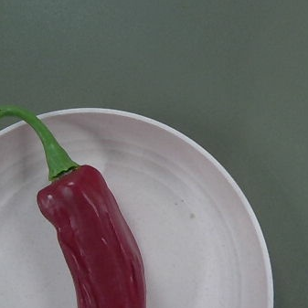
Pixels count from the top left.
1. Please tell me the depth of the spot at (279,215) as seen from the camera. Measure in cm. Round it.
about 25cm
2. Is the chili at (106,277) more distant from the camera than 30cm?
no
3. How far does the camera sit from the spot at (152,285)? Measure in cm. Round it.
about 24cm
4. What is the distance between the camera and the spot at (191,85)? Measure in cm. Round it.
about 27cm
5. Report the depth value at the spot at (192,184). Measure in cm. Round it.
about 24cm
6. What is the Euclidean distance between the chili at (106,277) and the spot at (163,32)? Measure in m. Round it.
about 0.16m
